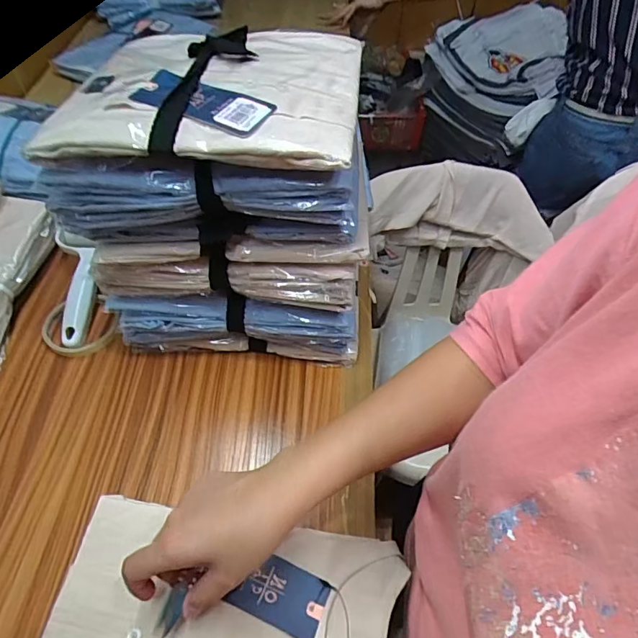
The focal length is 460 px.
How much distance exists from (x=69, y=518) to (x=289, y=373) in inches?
10.08

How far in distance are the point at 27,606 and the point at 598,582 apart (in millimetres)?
434

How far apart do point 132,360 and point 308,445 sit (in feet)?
0.956

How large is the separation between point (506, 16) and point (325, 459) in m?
1.792

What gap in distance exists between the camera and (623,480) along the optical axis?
0.581 ft

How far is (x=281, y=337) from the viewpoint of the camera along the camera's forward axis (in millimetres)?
507

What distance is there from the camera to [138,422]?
19.45 inches

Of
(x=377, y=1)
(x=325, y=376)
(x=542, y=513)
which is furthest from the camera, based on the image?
(x=377, y=1)

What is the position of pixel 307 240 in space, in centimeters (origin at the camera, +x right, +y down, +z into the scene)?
(-1.1, -7.1, 41.8)

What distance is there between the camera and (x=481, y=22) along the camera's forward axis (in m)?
1.536

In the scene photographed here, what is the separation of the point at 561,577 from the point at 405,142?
1801 mm

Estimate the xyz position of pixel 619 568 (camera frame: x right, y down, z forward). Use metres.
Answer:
(0.112, 0.093, 0.173)

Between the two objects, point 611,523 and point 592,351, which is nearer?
point 611,523

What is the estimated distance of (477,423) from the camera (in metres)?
0.250

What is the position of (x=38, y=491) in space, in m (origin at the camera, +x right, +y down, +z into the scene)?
(-0.268, 0.165, 0.443)

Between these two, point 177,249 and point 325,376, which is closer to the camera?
point 177,249

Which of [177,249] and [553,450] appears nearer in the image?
[553,450]

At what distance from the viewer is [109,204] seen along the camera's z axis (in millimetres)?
383

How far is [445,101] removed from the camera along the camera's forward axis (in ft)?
5.227

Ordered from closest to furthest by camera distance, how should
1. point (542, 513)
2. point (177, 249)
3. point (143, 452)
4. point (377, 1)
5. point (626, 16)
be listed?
point (542, 513), point (177, 249), point (143, 452), point (626, 16), point (377, 1)

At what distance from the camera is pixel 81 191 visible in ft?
1.222

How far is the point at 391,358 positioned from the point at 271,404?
582mm

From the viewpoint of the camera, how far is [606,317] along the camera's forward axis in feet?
0.660
